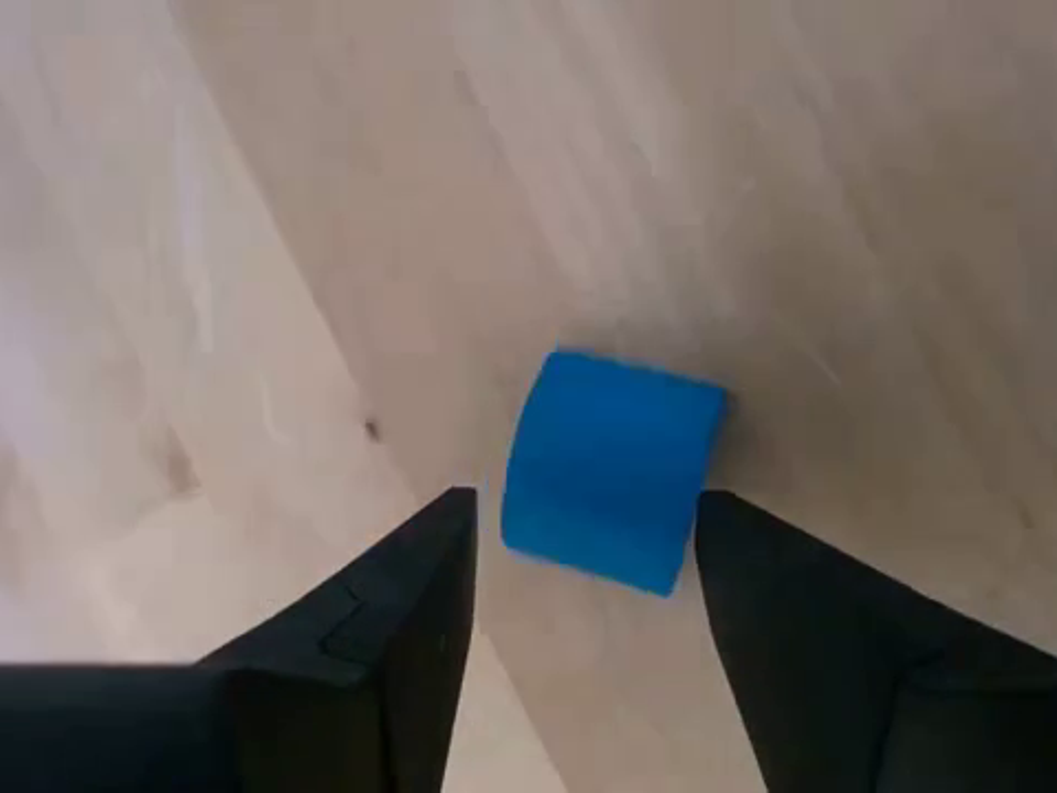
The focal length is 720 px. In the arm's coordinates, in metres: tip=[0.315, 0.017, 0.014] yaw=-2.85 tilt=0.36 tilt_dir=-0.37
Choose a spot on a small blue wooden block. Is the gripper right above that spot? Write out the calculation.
Small blue wooden block: pixel (615, 468)
Spot straight below the gripper: (596, 527)
Error right in the image ≈ 0.003 m
Error up in the image ≈ 0.010 m
Image right, in the arm's axes = (cos(yaw), sin(yaw)) = (cos(-2.85), sin(-2.85)) = (-0.958, -0.287)
Image up, in the arm's axes = (-sin(yaw), cos(yaw)) = (0.287, -0.958)
Move = error right × image right + error up × image up = 0.003 × (-0.958, -0.287) + 0.010 × (0.287, -0.958) = (0.000, -0.010) m
Goal = tip + move = (0.315, 0.017) + (0.000, -0.010) = (0.315, 0.007) m
Length of the move = √(0.000² + (-0.010)²) = 0.010 m
Lined up (within 0.02 m)? 0.010 < 0.02, so yes
